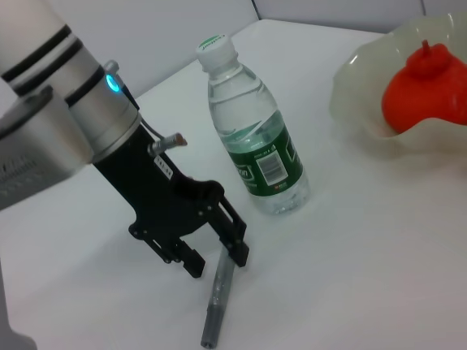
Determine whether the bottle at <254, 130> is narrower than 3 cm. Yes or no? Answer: no
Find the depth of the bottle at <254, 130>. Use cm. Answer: 42.8 cm
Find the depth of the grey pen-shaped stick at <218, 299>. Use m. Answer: 0.414 m
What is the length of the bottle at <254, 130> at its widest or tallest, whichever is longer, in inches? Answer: 7.1 in
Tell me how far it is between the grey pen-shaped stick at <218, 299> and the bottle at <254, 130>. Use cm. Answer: 14.7 cm
